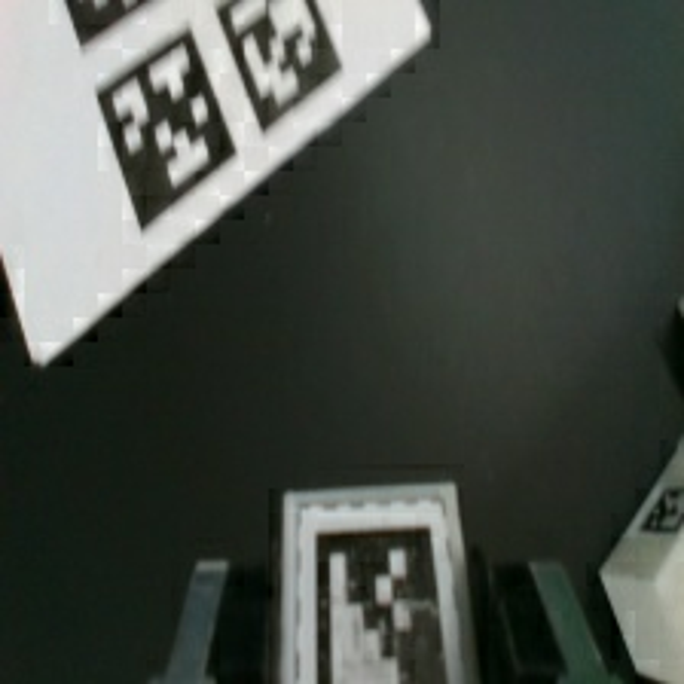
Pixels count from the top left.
At what distance from the camera does point 83,41 appear (cm)? Roughly is fine.
Its depth is about 23 cm.
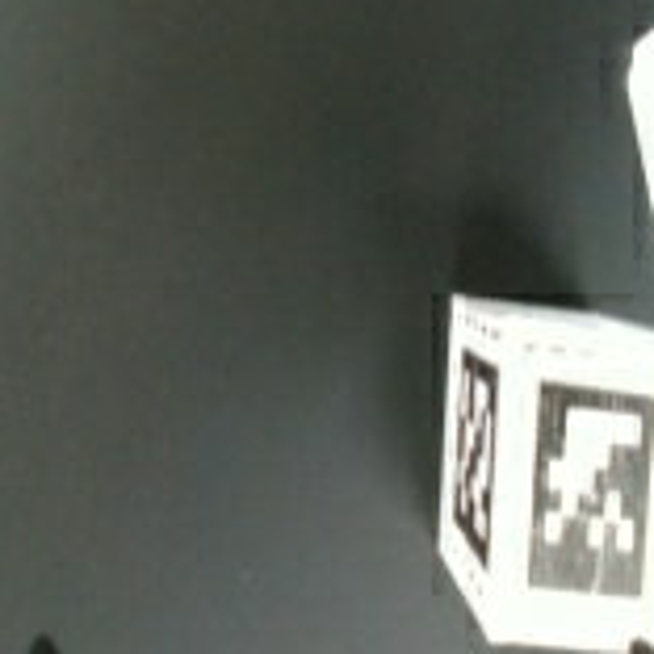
At what distance from the camera does point 609,111 appear (cm)? Roughly is fine.
Its depth is about 14 cm.
